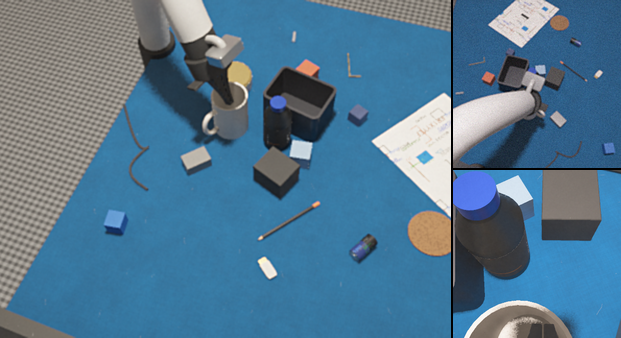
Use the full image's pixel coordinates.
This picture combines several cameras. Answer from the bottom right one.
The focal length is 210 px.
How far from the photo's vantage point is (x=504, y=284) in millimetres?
247

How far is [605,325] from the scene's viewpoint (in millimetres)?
228

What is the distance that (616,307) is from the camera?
0.769 ft

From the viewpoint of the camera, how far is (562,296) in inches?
9.47

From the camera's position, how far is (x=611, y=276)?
0.810 feet

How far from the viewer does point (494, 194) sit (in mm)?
130

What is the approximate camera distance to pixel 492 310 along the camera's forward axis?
13.7 centimetres

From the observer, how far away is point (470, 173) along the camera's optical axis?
0.136 meters

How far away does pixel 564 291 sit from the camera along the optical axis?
0.243m

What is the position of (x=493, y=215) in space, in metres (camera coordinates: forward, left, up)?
(0.143, 0.030, 0.026)
